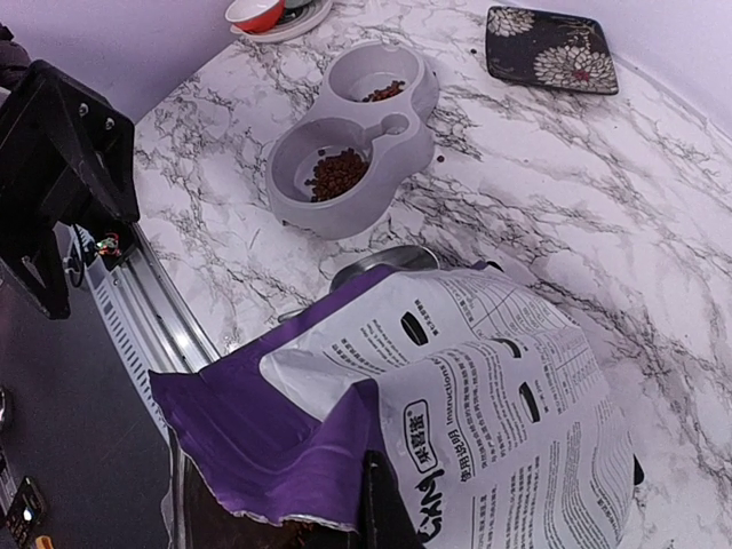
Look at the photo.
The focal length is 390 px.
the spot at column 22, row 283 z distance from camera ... 14 cm
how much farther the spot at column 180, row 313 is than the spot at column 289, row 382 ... 32 cm
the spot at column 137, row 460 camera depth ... 40 cm
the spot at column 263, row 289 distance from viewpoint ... 45 cm
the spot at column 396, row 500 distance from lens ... 7 cm
